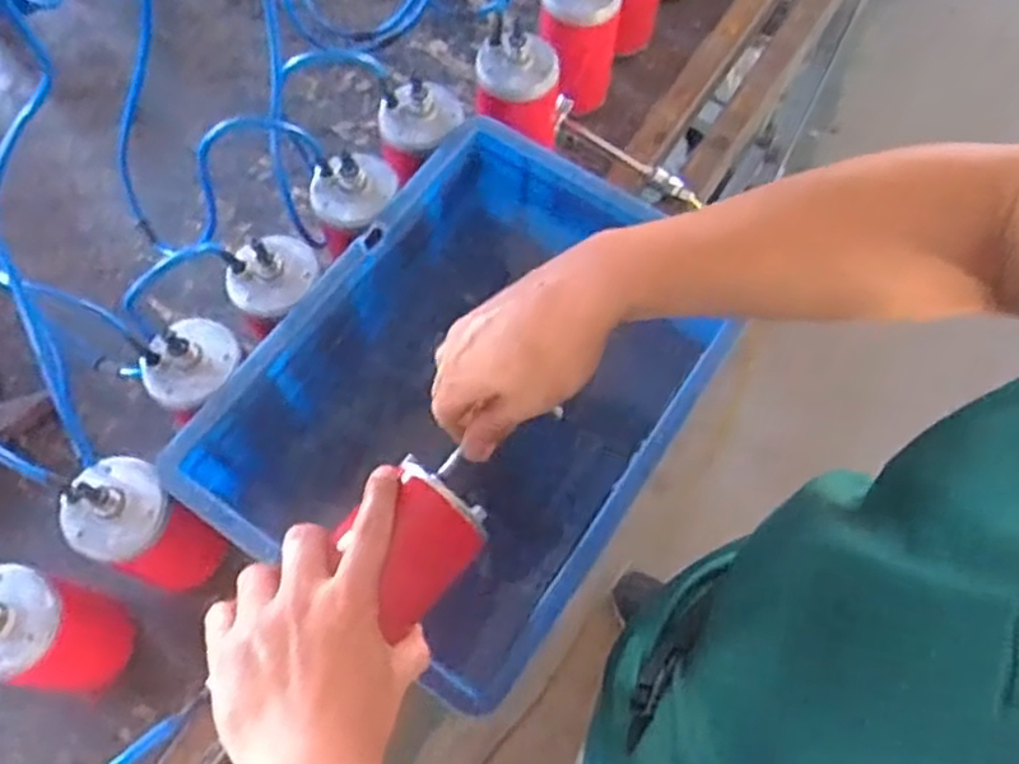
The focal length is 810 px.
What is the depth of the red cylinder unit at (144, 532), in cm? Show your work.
Edge pixels: (83, 470), (198, 587)
Physical size ~ 12.7 cm
Size in the image = sqrt((198 - 83)**2 + (587 - 470)**2) = 164 px
Distance = focal length * physical size / size in the image = 810 * 12.7 / 164 = 62.7 cm
